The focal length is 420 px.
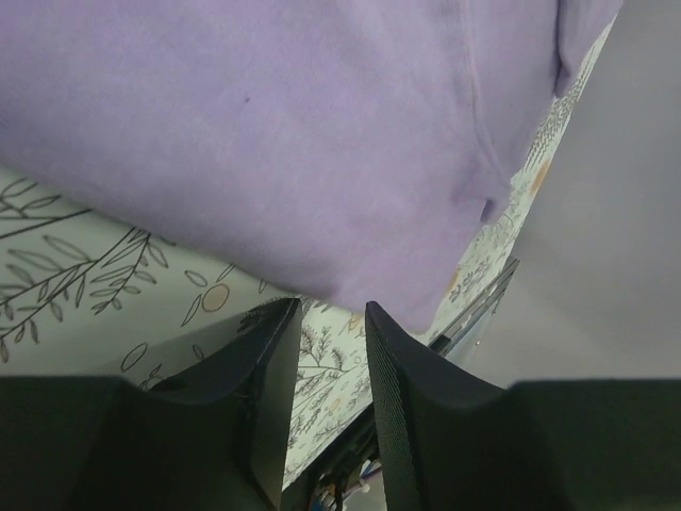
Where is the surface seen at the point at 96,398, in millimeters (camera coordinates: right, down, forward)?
(-18, 11, 32)

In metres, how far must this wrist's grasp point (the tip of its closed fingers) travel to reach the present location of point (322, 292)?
0.01

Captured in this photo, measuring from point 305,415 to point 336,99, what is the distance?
0.529ft

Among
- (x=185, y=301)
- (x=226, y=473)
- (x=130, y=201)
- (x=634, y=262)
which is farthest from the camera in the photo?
(x=634, y=262)

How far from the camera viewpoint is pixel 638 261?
445 mm

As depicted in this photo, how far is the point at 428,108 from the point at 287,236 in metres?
0.08

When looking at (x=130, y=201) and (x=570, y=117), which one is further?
(x=570, y=117)

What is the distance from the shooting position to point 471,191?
23.2 cm

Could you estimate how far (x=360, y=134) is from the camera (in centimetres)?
13.0

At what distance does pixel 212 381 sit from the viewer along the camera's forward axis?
76mm

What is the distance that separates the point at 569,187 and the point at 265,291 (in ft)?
1.43

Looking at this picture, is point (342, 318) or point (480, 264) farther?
point (480, 264)

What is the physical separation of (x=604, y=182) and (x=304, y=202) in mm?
431

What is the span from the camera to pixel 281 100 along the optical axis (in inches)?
3.90

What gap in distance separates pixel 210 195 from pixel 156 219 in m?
0.01

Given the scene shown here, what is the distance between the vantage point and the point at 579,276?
0.49 meters

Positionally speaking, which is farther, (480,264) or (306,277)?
(480,264)

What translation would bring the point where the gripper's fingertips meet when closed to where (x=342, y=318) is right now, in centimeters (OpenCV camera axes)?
(0.6, 0.9, 4.4)

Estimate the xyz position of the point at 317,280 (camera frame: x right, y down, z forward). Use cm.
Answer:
(-0.5, 0.8, 14.9)

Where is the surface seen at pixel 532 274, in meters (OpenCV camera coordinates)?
(0.254, 0.019, 0.526)

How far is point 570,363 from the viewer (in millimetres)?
537

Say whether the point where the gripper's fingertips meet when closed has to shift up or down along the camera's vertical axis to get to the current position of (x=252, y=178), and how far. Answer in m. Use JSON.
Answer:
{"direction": "up", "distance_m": 0.038}

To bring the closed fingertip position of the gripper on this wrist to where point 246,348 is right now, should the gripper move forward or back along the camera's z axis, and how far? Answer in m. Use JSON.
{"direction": "back", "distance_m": 0.053}

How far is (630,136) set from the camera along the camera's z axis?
1.318 feet

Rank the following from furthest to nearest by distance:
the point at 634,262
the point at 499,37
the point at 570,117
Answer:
the point at 634,262 > the point at 570,117 > the point at 499,37

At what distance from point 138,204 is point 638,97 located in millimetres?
465

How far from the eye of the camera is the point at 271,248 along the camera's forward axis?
0.397 feet
